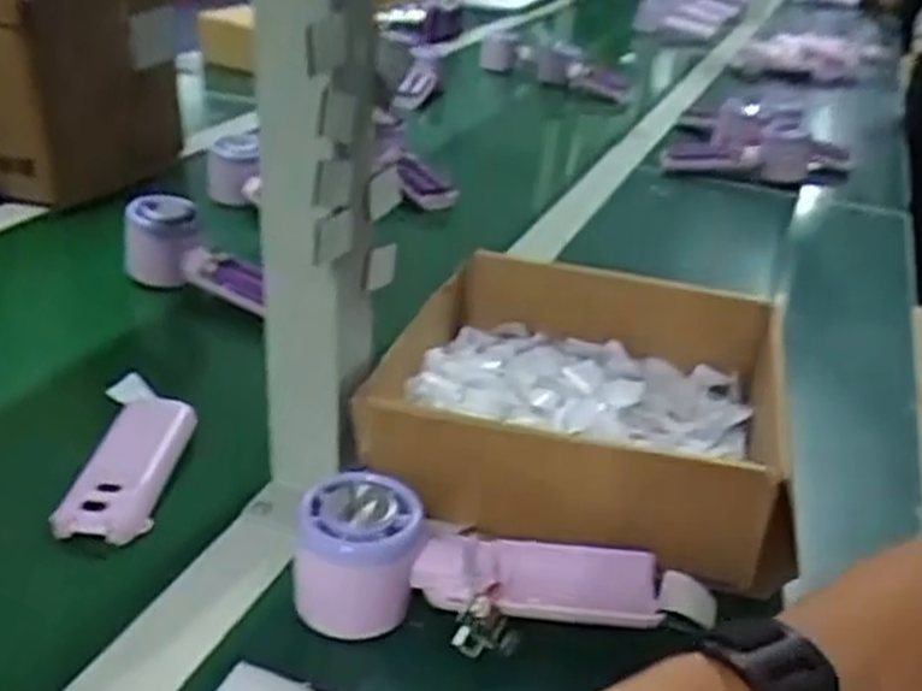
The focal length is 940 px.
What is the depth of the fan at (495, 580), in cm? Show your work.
Edge pixels: (294, 548), (715, 604)
Actual size ≈ 19.5 cm
Apparent size = √((715 - 294)² + (604 - 548)²) = 425 px
Depth = focal length · actual size / apparent size = 940 · 19.5 / 425 = 43.1 cm
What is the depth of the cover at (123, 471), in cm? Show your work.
Edge pixels: (180, 400), (90, 535)
Actual size ≈ 8.9 cm
Apparent size = √((180 - 90)² + (535 - 400)²) = 162 px
Depth = focal length · actual size / apparent size = 940 · 8.9 / 162 = 51.6 cm
